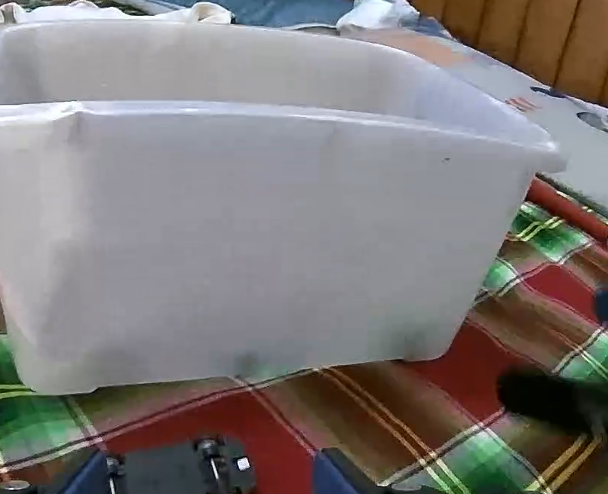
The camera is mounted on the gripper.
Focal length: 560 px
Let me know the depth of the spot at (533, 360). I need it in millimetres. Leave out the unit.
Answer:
323
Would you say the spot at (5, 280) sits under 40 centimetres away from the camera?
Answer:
yes
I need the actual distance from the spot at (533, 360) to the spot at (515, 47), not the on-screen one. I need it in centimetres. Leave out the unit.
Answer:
87
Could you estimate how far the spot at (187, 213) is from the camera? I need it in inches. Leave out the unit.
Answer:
8
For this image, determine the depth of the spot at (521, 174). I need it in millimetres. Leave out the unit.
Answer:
249
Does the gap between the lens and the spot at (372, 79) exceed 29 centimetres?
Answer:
yes
